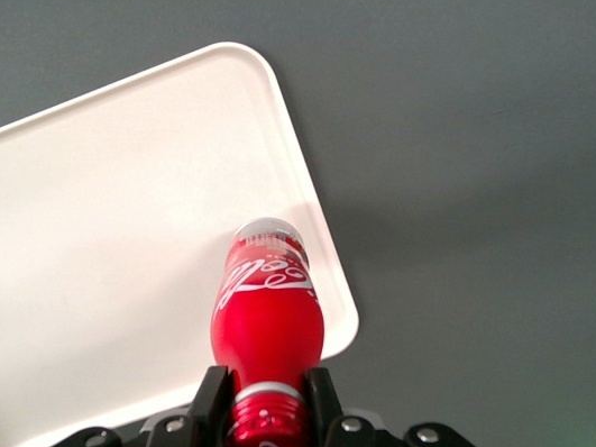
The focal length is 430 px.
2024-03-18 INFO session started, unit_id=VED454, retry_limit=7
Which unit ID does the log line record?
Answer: VED454
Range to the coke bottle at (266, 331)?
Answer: 0.159 metres
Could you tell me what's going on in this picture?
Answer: A black gripper holds a red bottle with white script over the corner of a pale tray on a dark grey surface.
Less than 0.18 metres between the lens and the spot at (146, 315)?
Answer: nope
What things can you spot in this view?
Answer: A red bottle, a pale tray, a dark grey surface and the black jaws of a gripper.
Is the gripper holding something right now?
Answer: Yes, it is.
